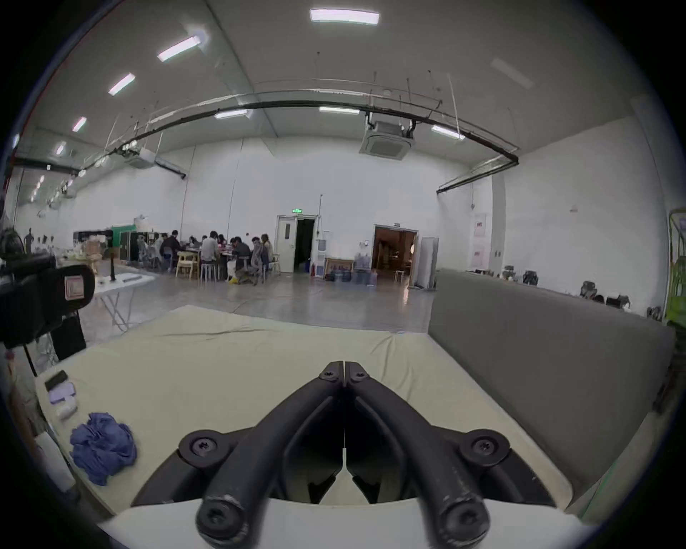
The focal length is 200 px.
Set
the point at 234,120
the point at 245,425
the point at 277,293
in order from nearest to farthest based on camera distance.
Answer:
the point at 245,425 < the point at 277,293 < the point at 234,120

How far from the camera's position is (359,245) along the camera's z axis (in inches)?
282.15

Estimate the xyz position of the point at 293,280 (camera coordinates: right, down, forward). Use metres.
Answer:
(-1.505, 0.164, 6.027)

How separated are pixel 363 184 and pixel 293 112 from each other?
11.626 ft

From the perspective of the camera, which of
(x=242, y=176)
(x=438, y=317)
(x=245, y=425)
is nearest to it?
(x=245, y=425)

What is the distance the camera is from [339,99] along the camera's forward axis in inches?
163.01

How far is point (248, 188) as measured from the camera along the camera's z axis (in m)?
6.701

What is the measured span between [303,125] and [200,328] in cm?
735.0

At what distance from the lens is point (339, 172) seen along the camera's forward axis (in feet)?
22.340

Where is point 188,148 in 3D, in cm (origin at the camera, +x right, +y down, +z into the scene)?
(-695.2, -565.9, 620.8)

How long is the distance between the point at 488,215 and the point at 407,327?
6250 millimetres

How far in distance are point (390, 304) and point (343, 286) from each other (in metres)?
1.805

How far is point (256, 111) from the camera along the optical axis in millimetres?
4375

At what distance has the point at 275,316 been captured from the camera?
9.227 ft

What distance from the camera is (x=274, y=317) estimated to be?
2.773 m

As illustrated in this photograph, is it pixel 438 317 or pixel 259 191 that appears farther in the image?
pixel 259 191

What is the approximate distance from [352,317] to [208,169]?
8.235 metres

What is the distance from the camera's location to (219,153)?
640.0cm

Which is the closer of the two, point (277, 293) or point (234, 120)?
point (277, 293)

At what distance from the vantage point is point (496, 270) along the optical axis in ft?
20.080

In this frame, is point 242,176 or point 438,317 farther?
point 242,176

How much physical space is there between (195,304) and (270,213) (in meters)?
5.001

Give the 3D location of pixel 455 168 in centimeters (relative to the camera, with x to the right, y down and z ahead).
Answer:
(471.6, -441.7, 690.7)
